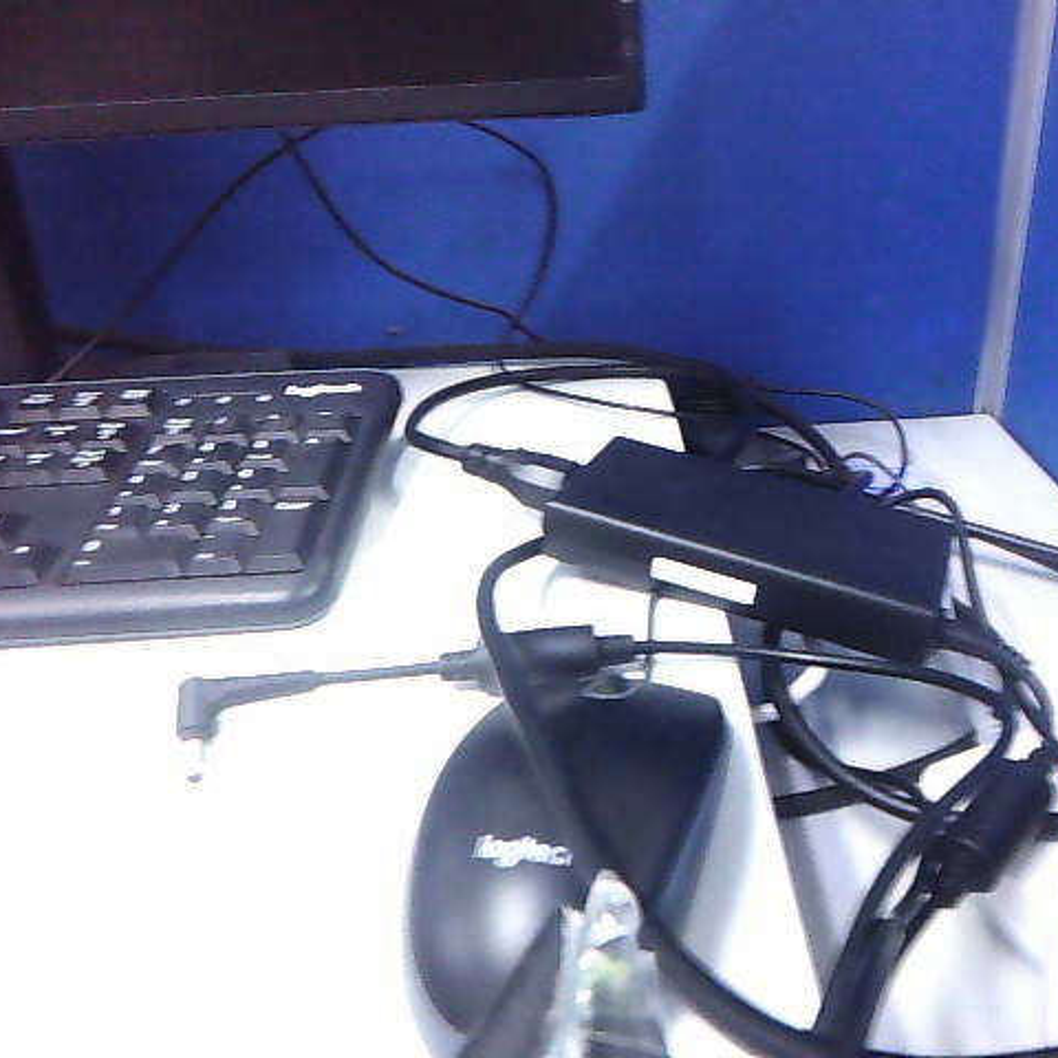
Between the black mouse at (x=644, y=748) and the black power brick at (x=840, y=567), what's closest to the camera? black mouse
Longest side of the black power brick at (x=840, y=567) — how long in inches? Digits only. 5.0
